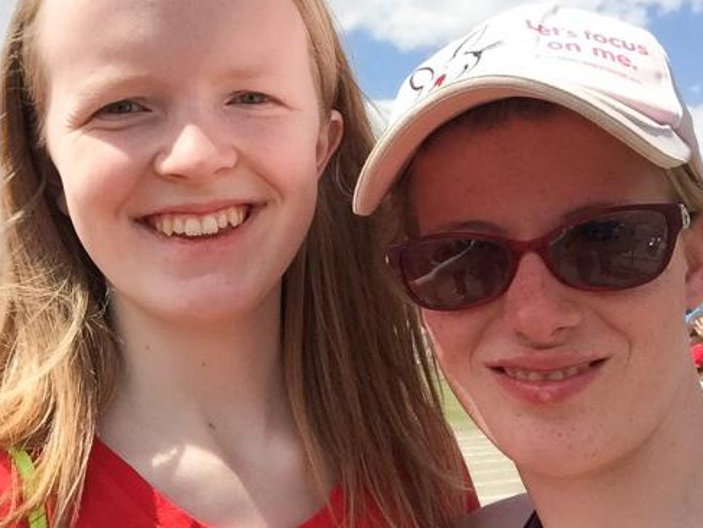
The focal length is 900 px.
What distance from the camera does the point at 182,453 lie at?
1.60m

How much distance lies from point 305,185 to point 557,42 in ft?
1.73

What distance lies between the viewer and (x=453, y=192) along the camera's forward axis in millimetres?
1512

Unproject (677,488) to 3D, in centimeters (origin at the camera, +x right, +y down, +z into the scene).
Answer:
(52, 36, 144)

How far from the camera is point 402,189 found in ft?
5.43

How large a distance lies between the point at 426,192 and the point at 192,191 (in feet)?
1.31

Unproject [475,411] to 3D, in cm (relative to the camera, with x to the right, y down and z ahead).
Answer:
(22, 26, 160)

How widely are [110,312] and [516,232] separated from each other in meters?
0.83

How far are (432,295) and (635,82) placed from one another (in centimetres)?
46

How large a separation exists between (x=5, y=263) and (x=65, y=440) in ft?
1.57

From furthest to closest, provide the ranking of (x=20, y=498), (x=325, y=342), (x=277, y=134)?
(x=325, y=342) > (x=277, y=134) > (x=20, y=498)

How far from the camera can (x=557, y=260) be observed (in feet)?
4.62

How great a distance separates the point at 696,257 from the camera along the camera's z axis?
1562 millimetres

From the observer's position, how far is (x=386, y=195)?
5.33ft

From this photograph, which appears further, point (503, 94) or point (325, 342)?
point (325, 342)

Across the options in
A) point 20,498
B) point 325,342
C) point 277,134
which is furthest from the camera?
point 325,342

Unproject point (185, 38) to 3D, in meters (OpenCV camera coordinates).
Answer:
(-0.27, -0.37, 1.51)

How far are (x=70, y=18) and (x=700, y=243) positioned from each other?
114cm

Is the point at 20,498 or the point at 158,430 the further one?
the point at 158,430

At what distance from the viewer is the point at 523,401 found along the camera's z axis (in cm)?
147

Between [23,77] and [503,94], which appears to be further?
[23,77]

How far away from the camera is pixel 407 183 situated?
1633mm

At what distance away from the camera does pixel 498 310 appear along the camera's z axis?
149 cm
